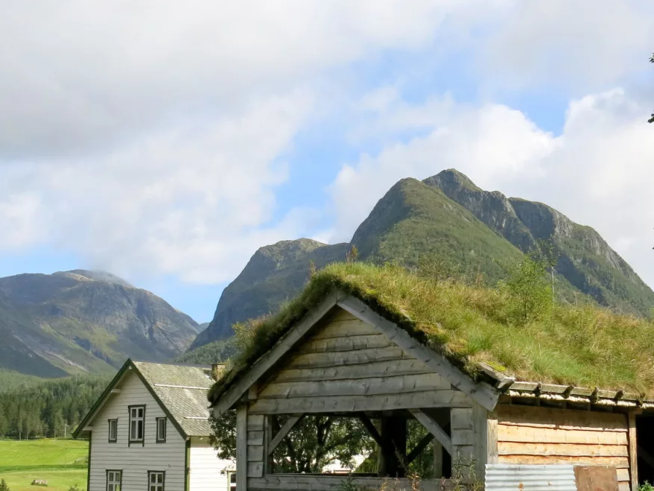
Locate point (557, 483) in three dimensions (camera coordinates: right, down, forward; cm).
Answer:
(354, 366, 1378)

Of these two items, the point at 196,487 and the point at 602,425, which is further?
the point at 196,487

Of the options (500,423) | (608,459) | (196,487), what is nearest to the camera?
(500,423)

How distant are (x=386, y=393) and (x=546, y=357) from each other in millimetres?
2544

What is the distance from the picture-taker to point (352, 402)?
48.3ft

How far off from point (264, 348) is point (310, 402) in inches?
51.3

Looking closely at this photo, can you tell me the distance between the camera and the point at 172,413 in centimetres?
4099

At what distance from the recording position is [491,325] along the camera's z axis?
1469 cm

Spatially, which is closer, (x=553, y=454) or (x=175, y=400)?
(x=553, y=454)

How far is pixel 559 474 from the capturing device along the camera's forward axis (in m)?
13.9

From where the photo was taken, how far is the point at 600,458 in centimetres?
1516

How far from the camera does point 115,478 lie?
43.7 meters

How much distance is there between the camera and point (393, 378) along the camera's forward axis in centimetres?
1419

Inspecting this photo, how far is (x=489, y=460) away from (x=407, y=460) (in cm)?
668

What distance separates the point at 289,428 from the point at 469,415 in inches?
152

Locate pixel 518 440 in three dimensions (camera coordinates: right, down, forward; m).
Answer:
(2.86, 2.91, 13.43)

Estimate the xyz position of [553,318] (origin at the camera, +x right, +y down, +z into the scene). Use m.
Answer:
(4.17, 1.35, 16.71)

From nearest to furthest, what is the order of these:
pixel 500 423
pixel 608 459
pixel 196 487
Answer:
pixel 500 423 < pixel 608 459 < pixel 196 487

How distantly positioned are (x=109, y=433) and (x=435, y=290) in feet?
109

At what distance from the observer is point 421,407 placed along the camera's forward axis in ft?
45.5

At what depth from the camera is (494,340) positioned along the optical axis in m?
13.6

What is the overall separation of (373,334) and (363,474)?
444cm
